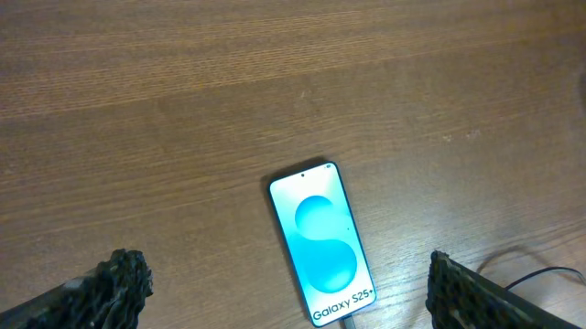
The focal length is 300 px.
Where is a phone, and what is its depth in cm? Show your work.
Position in the image: (308, 193)
Edges: (290, 255), (357, 233)
Apparent size = √((357 − 290)² + (255 − 233)²) = 71 px
Actual size ≈ 7.3 cm
Distance from the camera = focal length × actual size / apparent size = 300 × 7.3 / 71 = 30.8 cm
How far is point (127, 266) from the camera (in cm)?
8.5
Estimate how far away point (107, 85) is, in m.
0.266
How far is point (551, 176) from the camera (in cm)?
38.8
